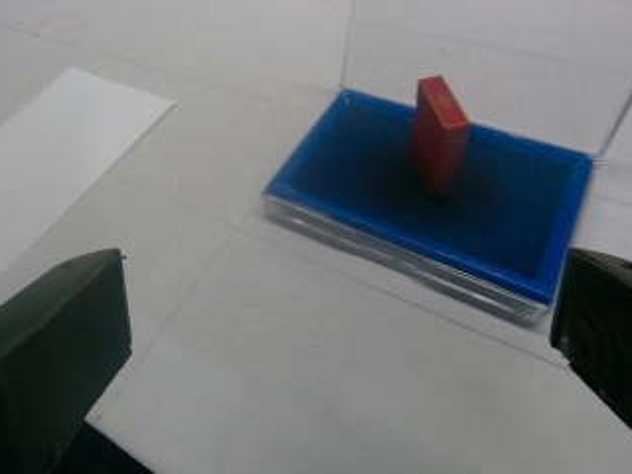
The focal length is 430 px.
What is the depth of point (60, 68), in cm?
32.6
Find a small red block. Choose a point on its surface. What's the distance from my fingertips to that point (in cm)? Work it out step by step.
Where the fingertips would meet: at (333, 261), depth ~ 11.2 cm
Small red block: at (441, 123), depth ~ 16.8 cm
Forward = object depth - fingertip depth = 16.8 - 11.2 = 5.6 cm
Right of the fingertips ~ 4.7 cm
Down from the fingertips ~ -5.1 cm
Total distance = sqrt(forward**2 + right**2 + down**2) = sqrt(5.6**2 + 4.7**2 + (-5.1)**2) = 8.9 cm
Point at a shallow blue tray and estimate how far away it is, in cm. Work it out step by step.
Pixel: (492, 232)
Edges: (302, 142), (572, 231)
Size in the image = sqrt((572 - 302)**2 + (231 - 142)**2) = 284 px
True size ~ 13.1 cm
Depth = focal length * true size / size in the image = 430 * 13.1 / 284 = 19.8 cm
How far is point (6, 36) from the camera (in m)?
0.36
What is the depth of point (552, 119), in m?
0.24
